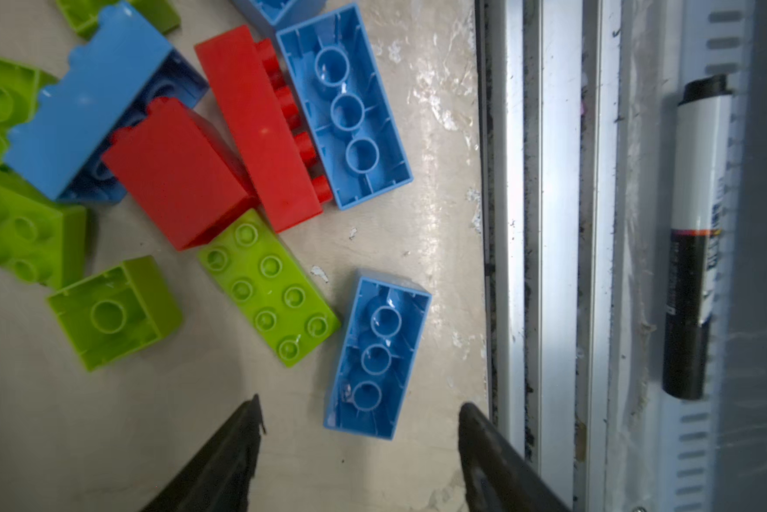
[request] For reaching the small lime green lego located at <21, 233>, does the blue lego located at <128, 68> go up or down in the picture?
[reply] Down
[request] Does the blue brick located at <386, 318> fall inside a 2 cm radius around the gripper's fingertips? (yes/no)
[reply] No
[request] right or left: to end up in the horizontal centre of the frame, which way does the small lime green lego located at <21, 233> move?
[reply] Right
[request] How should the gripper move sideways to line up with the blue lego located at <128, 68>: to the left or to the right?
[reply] Left
